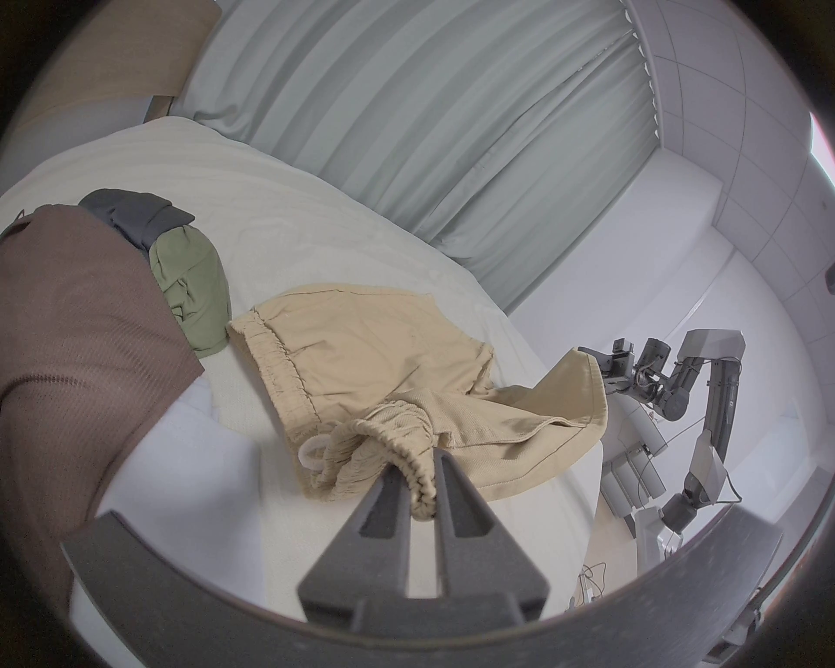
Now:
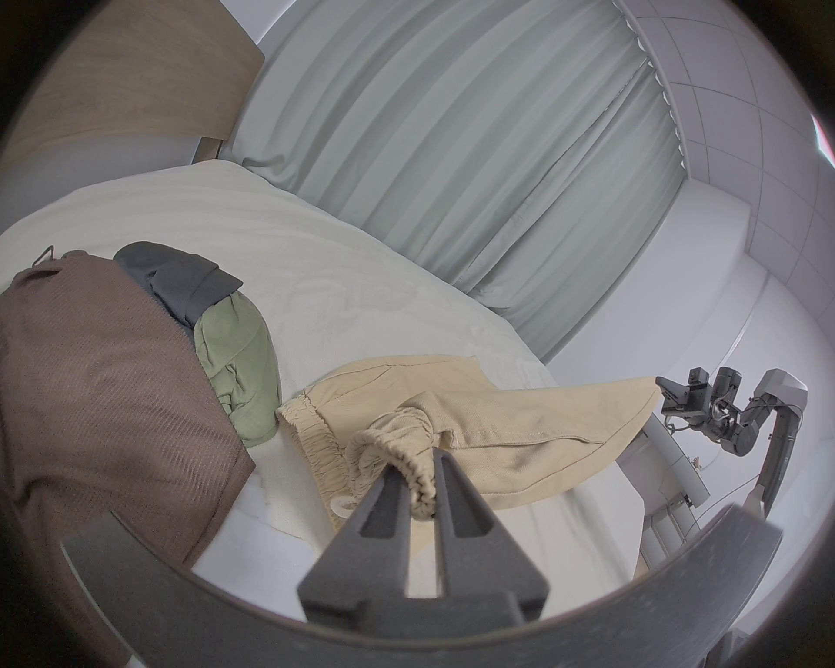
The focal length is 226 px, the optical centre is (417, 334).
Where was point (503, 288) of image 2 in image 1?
[465, 238]
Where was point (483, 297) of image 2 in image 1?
[444, 247]
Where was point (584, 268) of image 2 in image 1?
[546, 223]
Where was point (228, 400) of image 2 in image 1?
[179, 312]
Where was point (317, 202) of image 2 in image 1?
[271, 150]
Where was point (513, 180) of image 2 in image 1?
[477, 129]
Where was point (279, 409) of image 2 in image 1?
[229, 322]
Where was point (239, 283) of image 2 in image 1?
[191, 217]
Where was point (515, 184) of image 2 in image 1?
[478, 133]
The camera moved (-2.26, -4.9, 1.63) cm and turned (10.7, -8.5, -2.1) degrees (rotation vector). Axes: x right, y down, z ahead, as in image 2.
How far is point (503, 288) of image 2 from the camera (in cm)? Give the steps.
In image 1: (465, 238)
Lens distortion: small
With the camera's turn undone = (465, 238) rotated by (-10.7, 8.5, 2.1) degrees = (500, 284)
Disparity in y = 284 − 288 = -4 px, too small to triangulate
Depth by eye ≈ 143.5 cm
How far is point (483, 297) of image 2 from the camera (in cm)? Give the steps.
In image 1: (444, 247)
Lens distortion: small
With the camera's turn undone = (444, 247) rotated by (-10.7, 8.5, 2.1) degrees = (479, 293)
Disparity in x = 479 − 483 = -4 px, too small to triangulate
Depth by eye ≈ 143.9 cm
